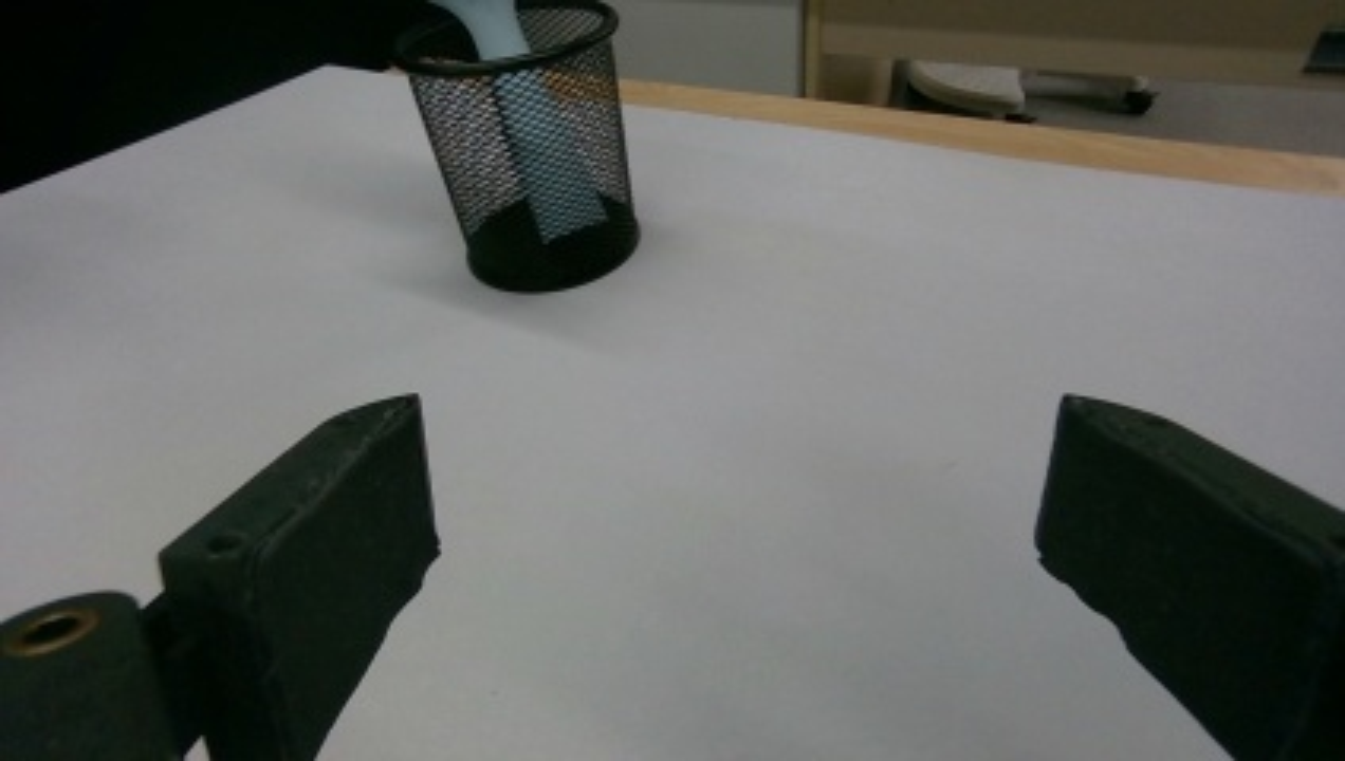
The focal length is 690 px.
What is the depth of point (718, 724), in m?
0.159
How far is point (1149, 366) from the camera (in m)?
0.232
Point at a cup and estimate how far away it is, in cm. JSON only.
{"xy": [531, 144], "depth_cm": 26.0}
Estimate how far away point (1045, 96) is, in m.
1.808
